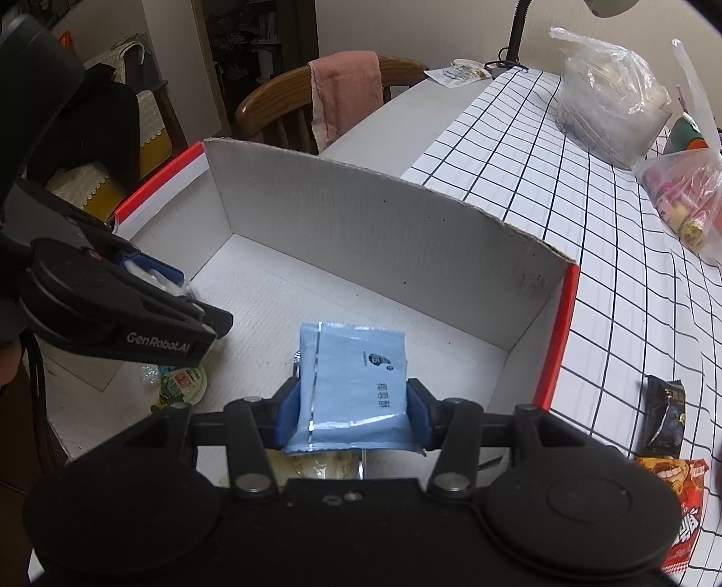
The green round snack near (183, 384) or the light blue snack packet near (357, 379): which one is farther away from the camera? the green round snack
how far between the light blue snack packet near (357, 379) and the surface at (410, 234) approximately 4.2 inches
Is the surface at (105, 237) nearer the camera than the checked tablecloth near (587, 203), or is it the reverse? the surface at (105, 237)
